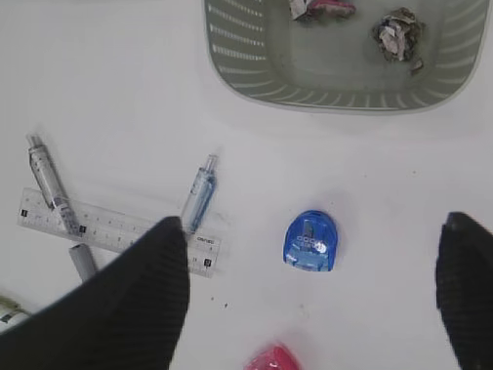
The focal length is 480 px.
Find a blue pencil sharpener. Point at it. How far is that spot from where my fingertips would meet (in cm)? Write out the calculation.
Where the fingertips would meet: pixel (309, 228), depth ≈ 12.1 cm
Blue pencil sharpener: pixel (310, 241), depth ≈ 33.2 cm
Ahead = object depth - fingertip depth = 33.2 - 12.1 = 21.1 cm
Right of the fingertips ≈ -0.1 cm
Down from the fingertips ≈ 5.3 cm
Distance = √(ahead² + right² + down²) = √(21.1² + (-0.1)² + 5.3²) = 21.8 cm
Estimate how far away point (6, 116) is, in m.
0.386
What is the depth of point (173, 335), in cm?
10.8
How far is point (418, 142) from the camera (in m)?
0.340
